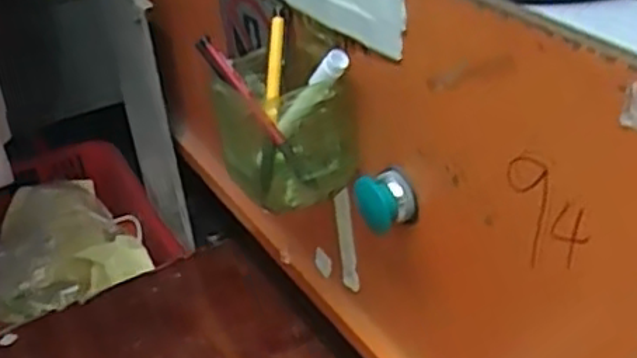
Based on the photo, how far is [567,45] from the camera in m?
0.345

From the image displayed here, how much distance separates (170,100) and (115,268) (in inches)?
12.15

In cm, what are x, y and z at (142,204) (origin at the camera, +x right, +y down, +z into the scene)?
(-27.5, 4.0, 124.8)

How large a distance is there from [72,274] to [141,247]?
0.340ft

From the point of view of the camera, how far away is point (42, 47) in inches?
53.92

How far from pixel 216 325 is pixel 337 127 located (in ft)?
1.282

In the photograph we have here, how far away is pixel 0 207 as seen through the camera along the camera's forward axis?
127.7 centimetres

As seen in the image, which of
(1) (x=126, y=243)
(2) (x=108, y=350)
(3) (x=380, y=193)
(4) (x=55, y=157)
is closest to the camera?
(3) (x=380, y=193)

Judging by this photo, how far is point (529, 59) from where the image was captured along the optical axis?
1.199ft

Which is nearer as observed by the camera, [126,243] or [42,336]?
[42,336]

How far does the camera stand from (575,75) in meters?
0.346

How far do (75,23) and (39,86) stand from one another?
13.3 centimetres

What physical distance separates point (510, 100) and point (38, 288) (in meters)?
0.894

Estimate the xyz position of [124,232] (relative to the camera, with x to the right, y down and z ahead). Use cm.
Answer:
(-28.3, 7.8, 116.1)

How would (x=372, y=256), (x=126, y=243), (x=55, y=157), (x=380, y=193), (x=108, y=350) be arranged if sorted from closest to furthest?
(x=380, y=193), (x=372, y=256), (x=108, y=350), (x=126, y=243), (x=55, y=157)

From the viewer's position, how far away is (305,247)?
709 millimetres

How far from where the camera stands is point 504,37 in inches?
14.86

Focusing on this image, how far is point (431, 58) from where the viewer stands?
0.437 meters

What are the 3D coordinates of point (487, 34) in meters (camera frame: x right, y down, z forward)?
(0.079, -0.067, 0.386)

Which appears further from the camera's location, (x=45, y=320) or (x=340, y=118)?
(x=45, y=320)

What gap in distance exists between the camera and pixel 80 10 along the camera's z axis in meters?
1.343

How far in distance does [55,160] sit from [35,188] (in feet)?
0.184

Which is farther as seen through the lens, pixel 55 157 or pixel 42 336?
pixel 55 157
